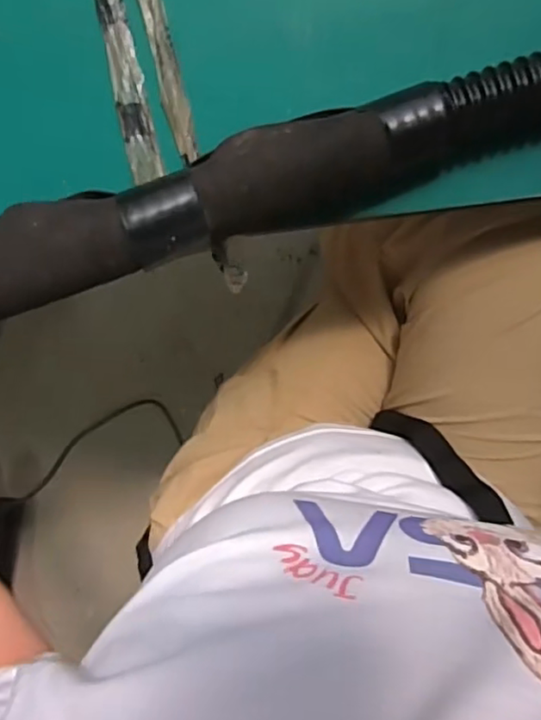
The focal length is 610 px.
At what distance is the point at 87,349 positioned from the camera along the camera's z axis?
3.903ft

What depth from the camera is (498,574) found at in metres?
0.284

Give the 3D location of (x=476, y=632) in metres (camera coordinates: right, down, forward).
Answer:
(0.078, 0.103, 0.249)

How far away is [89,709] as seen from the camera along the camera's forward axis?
0.763ft

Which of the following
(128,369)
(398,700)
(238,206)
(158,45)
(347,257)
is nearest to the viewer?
(398,700)

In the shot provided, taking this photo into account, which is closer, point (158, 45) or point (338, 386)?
point (158, 45)

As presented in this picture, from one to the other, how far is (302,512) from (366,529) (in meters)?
0.032

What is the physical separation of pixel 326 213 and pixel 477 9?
16.7 cm

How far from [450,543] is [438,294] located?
275 mm

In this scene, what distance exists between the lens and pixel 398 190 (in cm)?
40.4

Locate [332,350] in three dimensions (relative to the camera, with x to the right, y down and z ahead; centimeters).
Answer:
(5.9, -1.3, 61.3)

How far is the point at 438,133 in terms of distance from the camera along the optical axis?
375 millimetres

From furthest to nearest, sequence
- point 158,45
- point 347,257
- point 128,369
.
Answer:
point 128,369 > point 347,257 > point 158,45

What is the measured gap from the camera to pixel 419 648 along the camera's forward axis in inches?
9.38

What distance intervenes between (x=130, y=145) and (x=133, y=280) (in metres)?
0.756

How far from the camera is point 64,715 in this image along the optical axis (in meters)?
0.238

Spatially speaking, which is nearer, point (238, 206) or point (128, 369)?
point (238, 206)

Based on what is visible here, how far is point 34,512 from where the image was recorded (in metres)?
1.223

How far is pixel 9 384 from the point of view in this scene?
119.8cm

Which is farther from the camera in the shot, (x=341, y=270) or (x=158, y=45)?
(x=341, y=270)

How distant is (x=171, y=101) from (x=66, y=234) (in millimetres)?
133

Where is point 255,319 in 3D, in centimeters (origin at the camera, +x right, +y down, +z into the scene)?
(-3.4, -8.6, 117.0)

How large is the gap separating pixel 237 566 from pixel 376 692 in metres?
0.081
